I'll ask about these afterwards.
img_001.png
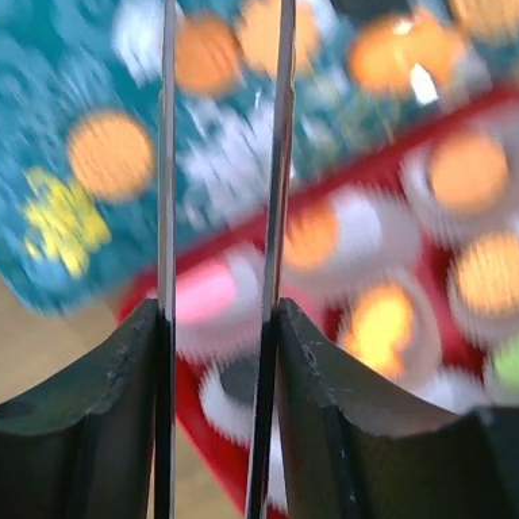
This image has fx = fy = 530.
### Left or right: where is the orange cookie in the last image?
left

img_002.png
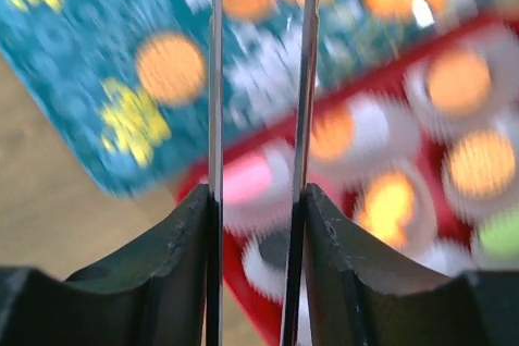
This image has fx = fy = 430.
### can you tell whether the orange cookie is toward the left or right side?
left

